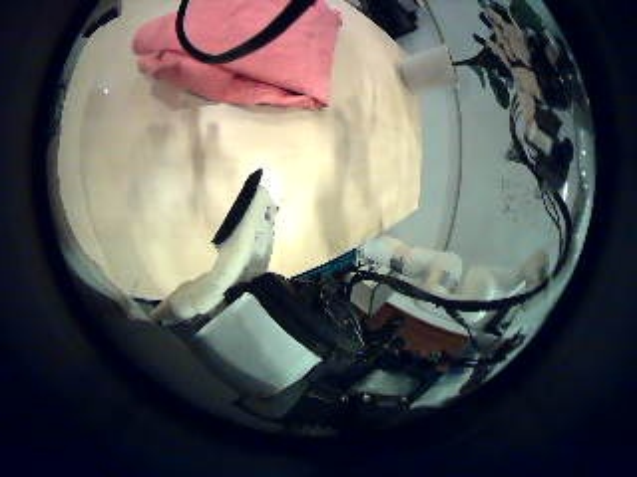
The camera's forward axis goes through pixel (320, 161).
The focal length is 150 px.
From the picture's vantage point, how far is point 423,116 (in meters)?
0.97

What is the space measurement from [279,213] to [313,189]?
3.12 inches

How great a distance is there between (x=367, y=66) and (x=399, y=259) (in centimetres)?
56.0

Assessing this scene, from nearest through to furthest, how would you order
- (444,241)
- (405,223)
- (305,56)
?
(305,56), (444,241), (405,223)

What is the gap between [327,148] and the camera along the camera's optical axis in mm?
307

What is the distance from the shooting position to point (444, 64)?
0.37 meters

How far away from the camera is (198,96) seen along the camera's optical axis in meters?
0.17

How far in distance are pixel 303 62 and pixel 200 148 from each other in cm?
19.7

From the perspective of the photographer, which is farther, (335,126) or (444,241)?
(444,241)

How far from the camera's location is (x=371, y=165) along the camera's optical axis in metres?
0.40

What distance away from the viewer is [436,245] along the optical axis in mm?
877

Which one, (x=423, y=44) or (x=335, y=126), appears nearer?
(x=335, y=126)

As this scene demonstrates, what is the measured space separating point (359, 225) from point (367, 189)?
3.91 inches

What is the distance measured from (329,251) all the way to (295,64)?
0.38 m

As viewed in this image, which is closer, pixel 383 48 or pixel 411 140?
pixel 383 48

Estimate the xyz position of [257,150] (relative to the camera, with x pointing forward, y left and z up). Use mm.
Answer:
(227, 100, 17)

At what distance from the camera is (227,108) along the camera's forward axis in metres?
0.20

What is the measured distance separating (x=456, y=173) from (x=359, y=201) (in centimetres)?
93.0

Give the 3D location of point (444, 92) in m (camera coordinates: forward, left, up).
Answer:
(0.814, -0.886, 0.491)

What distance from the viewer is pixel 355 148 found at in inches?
14.01

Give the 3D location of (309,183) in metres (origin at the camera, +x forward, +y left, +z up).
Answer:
(0.286, 0.022, -0.044)

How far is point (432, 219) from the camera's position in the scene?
3.036 ft

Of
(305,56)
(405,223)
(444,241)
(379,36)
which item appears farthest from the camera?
(405,223)
